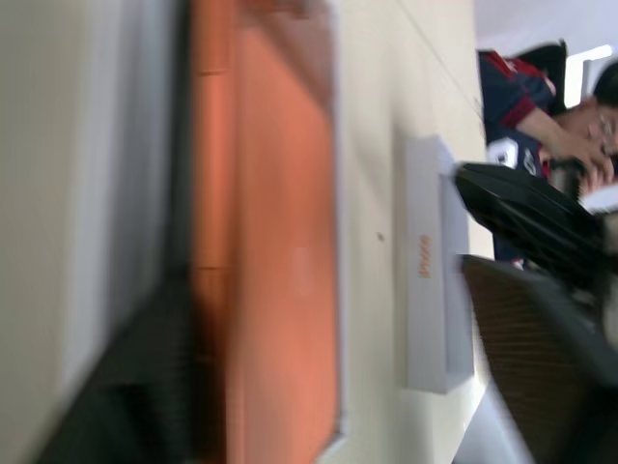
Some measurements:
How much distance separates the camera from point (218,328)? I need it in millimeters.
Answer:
Around 79 millimeters
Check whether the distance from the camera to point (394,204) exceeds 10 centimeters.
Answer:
Yes
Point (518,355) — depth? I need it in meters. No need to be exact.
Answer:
Around 0.07 meters
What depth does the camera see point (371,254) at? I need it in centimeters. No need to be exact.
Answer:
Around 23 centimeters
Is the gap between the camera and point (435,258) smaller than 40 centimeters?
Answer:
Yes
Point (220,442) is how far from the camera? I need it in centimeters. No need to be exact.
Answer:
Around 7 centimeters
